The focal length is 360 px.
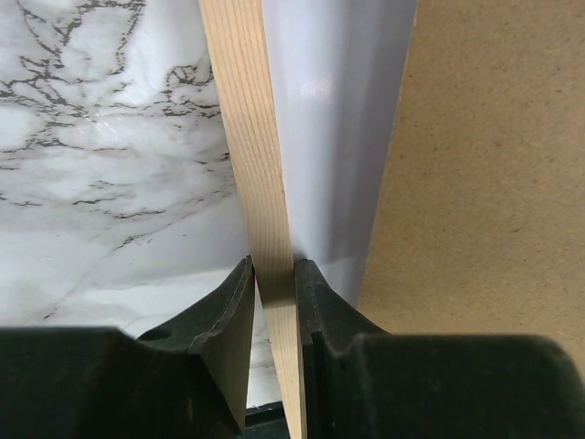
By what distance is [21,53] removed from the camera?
0.313 feet

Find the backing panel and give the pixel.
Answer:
(494,183)

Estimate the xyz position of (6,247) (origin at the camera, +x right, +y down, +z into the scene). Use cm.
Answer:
(-10.3, 0.8, 12.7)

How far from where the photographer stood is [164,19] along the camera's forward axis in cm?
9.8

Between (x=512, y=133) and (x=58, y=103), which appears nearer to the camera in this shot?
(x=58, y=103)

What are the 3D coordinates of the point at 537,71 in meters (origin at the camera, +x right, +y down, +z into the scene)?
(0.081, -0.051, 0.118)

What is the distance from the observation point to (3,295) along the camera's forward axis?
5.44 inches

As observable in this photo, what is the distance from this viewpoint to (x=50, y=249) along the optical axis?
0.131 meters

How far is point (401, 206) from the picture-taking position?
141 millimetres

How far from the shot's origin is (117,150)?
11.6cm

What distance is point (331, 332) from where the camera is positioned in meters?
0.076

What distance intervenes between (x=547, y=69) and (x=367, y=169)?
0.220 feet

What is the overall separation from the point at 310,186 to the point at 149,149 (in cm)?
5.9

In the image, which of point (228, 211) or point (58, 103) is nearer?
point (58, 103)

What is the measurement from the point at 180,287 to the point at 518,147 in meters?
0.146

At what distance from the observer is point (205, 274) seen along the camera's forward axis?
0.154 meters

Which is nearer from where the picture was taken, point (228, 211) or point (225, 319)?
point (225, 319)
